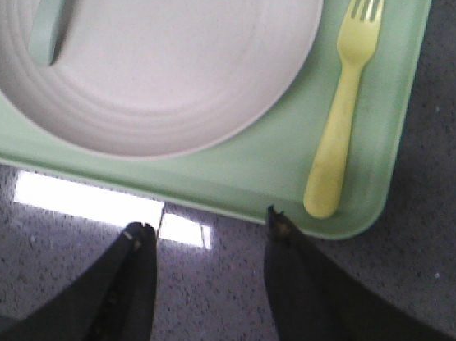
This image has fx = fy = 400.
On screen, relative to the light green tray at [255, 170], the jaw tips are lower.
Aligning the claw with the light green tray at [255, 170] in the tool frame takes 3.3 cm to the right and 4.6 cm down.
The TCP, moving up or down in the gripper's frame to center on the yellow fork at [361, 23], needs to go 4.8 cm up.
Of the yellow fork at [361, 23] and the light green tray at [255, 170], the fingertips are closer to the light green tray.
